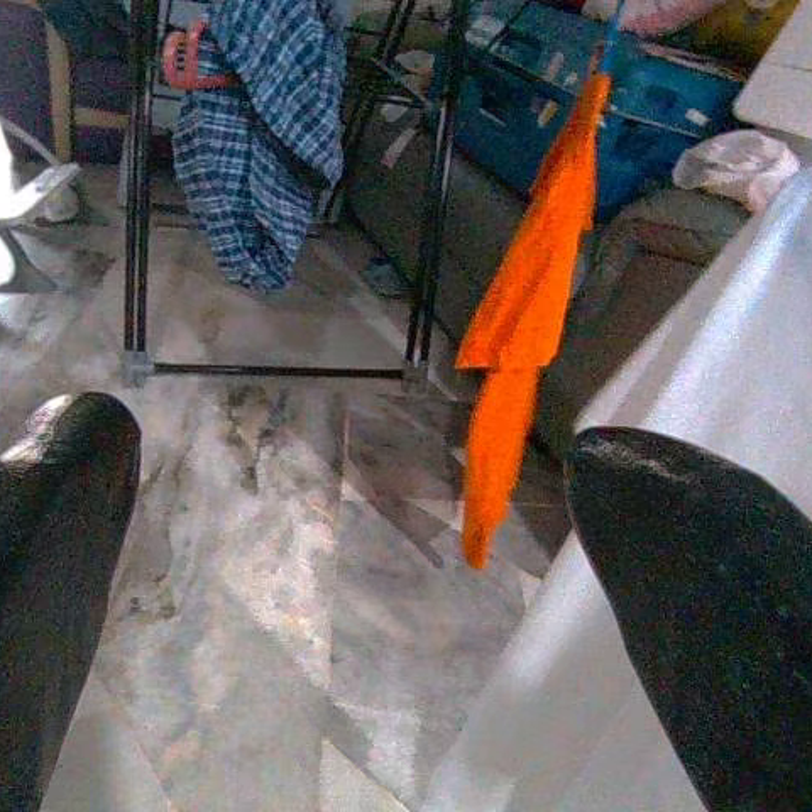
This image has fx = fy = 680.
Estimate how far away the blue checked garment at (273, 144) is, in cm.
69.6
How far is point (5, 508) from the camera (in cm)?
6.9
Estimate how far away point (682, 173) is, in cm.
103.3
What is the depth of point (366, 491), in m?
1.124
